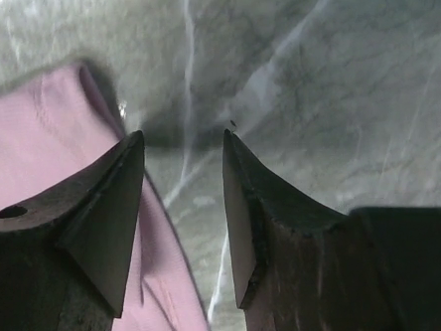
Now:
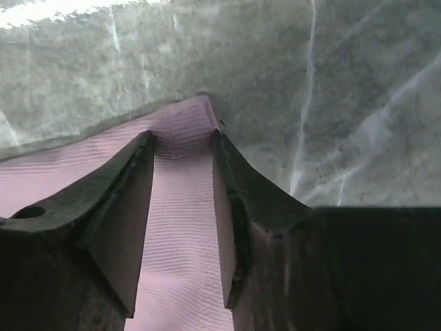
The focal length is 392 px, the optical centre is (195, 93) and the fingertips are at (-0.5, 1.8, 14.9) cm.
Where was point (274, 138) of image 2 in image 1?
[160, 102]
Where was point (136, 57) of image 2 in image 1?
[1, 22]
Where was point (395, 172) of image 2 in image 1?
[288, 128]
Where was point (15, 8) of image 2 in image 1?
out of view
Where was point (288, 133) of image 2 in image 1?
[174, 96]
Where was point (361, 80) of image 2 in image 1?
[242, 33]
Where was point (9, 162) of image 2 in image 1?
out of view
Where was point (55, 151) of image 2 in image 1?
out of view
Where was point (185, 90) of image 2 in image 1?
[59, 57]
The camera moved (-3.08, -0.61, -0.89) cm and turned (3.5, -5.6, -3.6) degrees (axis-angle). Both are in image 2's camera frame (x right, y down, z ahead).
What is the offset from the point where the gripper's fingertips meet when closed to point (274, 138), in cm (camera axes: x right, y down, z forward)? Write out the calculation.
In image 1: (160, 102)
Lens distortion: small
With the camera's turn undone = (160, 102) rotated by (-3.5, 5.6, 3.6) degrees = (197, 125)
Disparity in x = 197 - 274 = -77 px
Pixels from centre = 197 - 195 = 2 px
Depth = (focal length × move right - pixels from centre × move ahead) / disparity = (392 × (-3.08) - 2 × (-0.89)) / (-77) = (-1207.36 - (-1.78)) / (-77) = -1205.58 / (-77) = 15.7 cm
Right of the camera = (x - centre x) × depth / focal length = (274 - 195) × 15.7 / 392 = 3.2 cm
Down from the camera = (y - centre y) × depth / focal length = (138 - 93) × 15.7 / 392 = 1.8 cm
From the fingertips = (right, down, depth) - fingertips = (3.2, 1.8, 15.7) - (-0.5, 1.8, 14.9) = (3.7, 0.0, 0.8) cm
Between the fingers? maybe
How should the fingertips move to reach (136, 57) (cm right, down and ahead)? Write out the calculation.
In image 1: (1, 22)
Lens distortion: small
With the camera's turn undone = (1, 22) rotated by (-3.5, 5.6, 3.6) degrees = (52, 39)
Disparity in x = 52 - 136 = -84 px
Pixels from centre = 52 - 195 = -143 px
Depth = (focal length × move right - pixels from centre × move ahead) / disparity = (392 × (-3.08) - (-143) × (-0.89)) / (-84) = (-1207.36 - 127.27) / (-84) = -1334.63 / (-84) = 15.9 cm
Right of the camera = (x - centre x) × depth / focal length = (136 - 195) × 15.9 / 392 = -2.4 cm
Down from the camera = (y - centre y) × depth / focal length = (57 - 93) × 15.9 / 392 = -1.5 cm
From the fingertips = (right, down, depth) - fingertips = (-2.4, -1.5, 15.9) - (-0.5, 1.8, 14.9) = (-1.9, -3.3, 1.0) cm
Between the fingers? no
